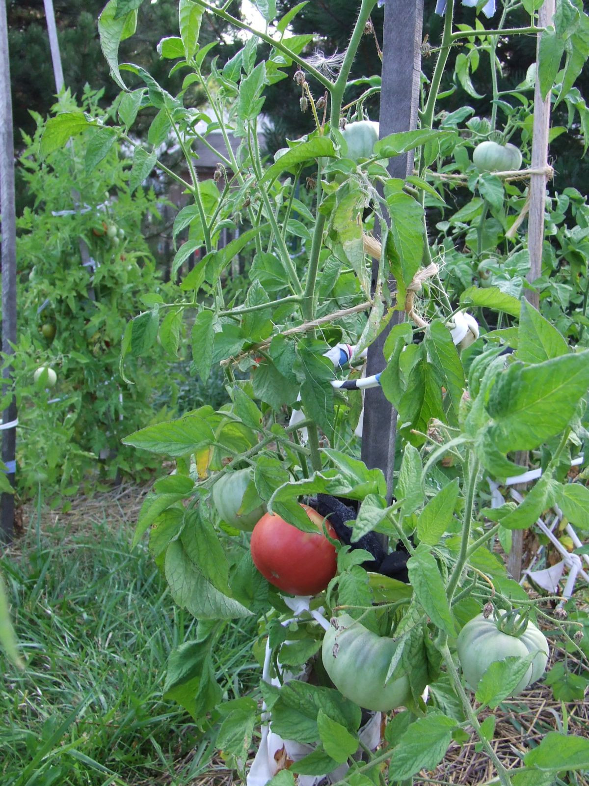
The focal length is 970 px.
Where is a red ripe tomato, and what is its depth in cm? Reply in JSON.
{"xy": [294, 554], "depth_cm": 93.3}
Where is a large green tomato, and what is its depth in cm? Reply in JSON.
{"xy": [363, 666], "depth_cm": 85.8}
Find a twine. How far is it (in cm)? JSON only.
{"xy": [362, 306], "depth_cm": 95.1}
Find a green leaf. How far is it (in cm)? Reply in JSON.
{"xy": [404, 239], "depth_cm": 83.9}
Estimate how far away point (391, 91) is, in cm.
98.2
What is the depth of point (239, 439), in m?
1.070
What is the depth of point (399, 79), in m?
0.976
